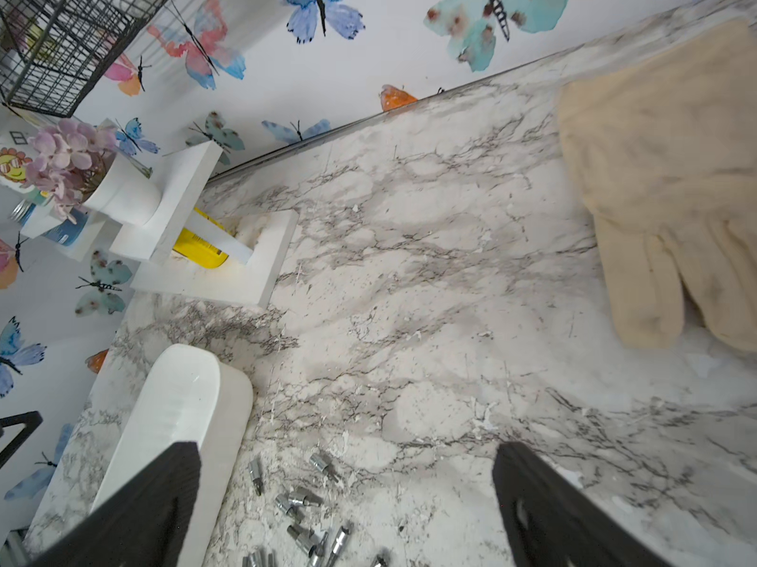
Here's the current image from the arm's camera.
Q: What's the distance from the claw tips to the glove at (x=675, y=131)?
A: 341 millimeters.
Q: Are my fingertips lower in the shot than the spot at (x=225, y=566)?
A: No.
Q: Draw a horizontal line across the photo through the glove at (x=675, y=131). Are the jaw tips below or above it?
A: Below.
